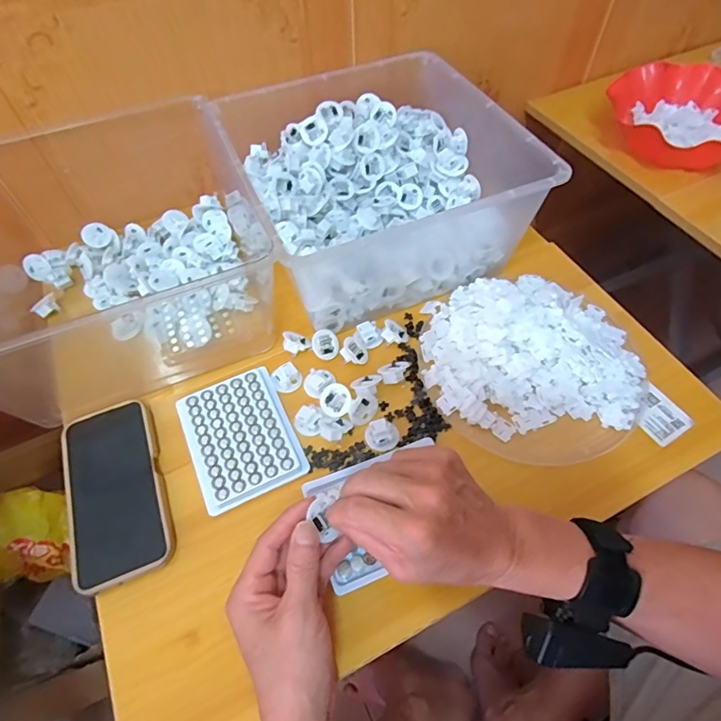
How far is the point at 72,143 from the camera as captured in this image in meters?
0.505

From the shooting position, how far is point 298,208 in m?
0.529

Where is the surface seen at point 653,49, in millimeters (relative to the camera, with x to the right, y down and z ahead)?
(498, -529, 789)

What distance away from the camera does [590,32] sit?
65.9cm

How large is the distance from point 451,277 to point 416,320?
0.063m

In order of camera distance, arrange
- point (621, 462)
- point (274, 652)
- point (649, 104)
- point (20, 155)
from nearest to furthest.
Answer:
point (274, 652) < point (621, 462) < point (20, 155) < point (649, 104)

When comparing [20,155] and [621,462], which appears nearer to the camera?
[621,462]

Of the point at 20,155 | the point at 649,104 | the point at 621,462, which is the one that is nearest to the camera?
the point at 621,462

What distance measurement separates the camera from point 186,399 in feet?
1.507

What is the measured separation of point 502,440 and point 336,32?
1.635 ft

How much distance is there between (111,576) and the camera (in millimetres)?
378

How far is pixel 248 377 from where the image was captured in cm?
47.4

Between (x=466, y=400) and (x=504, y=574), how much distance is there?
0.174 m

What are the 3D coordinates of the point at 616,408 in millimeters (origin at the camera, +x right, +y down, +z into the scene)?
(247, 46, 449)

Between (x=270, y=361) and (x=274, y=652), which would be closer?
(x=274, y=652)

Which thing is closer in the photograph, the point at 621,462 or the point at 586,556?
the point at 586,556

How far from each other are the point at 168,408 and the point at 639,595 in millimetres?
425

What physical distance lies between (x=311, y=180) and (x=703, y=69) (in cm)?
59.2

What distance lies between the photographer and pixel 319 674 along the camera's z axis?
0.972 ft

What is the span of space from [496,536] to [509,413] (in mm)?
162

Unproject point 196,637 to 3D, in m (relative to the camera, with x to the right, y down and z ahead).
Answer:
(-0.127, 0.214, 0.360)

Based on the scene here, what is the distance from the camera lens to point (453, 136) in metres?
0.555

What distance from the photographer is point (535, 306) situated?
49.5cm
